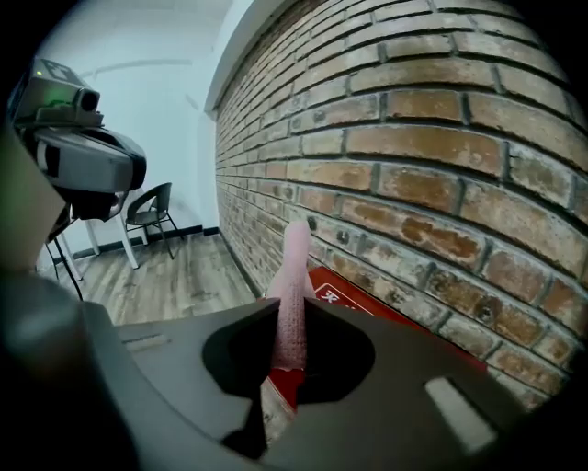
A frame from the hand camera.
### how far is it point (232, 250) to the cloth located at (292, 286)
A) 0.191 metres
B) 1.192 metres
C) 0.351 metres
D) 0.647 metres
B

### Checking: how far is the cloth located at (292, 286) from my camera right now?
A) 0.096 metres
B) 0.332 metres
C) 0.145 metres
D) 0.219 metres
A

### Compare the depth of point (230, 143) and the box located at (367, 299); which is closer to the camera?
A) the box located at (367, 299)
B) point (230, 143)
A

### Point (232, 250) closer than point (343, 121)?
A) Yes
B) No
B

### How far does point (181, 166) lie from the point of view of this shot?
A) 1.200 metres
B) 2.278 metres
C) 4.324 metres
A

